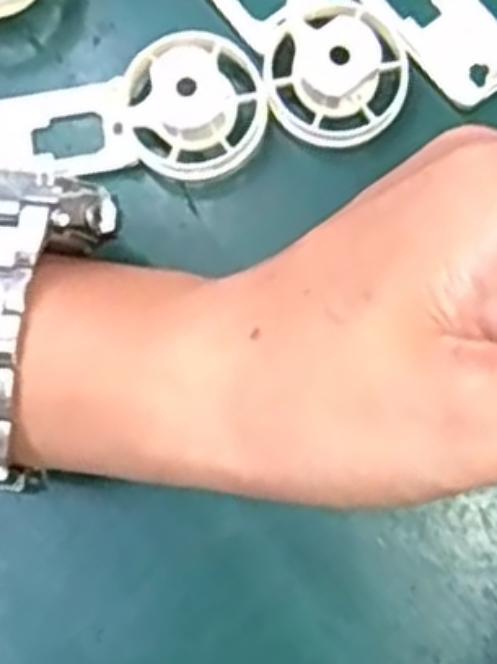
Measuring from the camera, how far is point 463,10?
31.3 cm

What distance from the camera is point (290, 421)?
0.761 ft

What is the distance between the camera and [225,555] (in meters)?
0.30

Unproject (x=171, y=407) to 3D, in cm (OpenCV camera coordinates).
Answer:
(-1.6, 1.6, 24.4)

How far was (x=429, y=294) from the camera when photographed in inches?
8.89

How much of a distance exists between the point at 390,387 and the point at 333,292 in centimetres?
2.5

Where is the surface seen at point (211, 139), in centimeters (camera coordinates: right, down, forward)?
(-1.0, -5.2, 30.3)

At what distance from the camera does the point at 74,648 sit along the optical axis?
29.8 cm

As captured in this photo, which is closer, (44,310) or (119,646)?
(44,310)

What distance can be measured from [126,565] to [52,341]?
0.08 m

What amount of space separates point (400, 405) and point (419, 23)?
0.453ft

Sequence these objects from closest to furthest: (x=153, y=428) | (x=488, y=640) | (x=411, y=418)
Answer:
(x=411, y=418), (x=153, y=428), (x=488, y=640)

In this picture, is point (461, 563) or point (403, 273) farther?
point (461, 563)

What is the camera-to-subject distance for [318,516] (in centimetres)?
30.0

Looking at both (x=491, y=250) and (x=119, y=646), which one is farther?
(x=119, y=646)

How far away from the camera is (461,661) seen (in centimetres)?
29.3

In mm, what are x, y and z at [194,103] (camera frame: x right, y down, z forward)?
(-14, -59, 289)

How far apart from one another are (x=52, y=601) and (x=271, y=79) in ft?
0.49

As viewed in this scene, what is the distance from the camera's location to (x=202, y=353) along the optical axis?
0.24 meters

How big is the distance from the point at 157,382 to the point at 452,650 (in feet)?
0.36

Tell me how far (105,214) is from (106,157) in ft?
0.16

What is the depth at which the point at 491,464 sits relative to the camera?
0.22 metres

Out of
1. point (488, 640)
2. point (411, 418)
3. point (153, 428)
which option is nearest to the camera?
point (411, 418)
